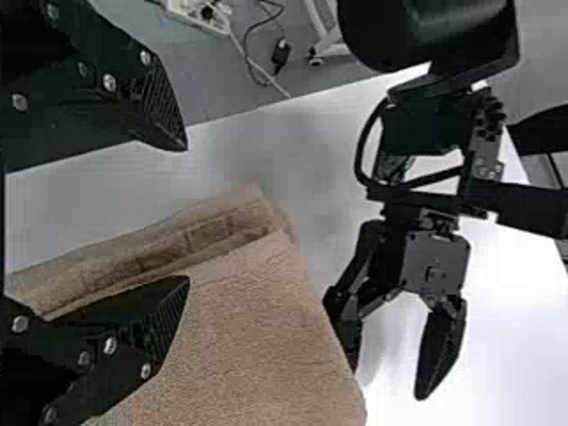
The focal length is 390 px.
Input: Of point (x=380, y=352) and point (x=375, y=89), which has the smaller depth? Reply in plain English.
Output: When point (x=380, y=352) and point (x=375, y=89) are compared by distance to the camera, the closer is point (x=380, y=352).
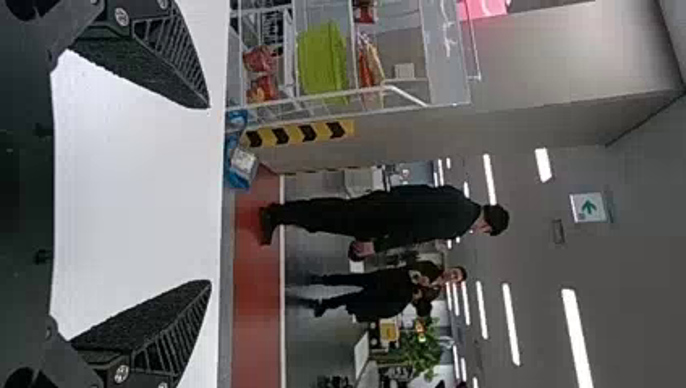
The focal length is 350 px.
Input: Of point (x=549, y=210) and point (x=660, y=170), which has the smaller depth? Reply in plain English.
Output: When point (x=549, y=210) and point (x=660, y=170) are compared by distance to the camera, the closer is point (x=660, y=170).
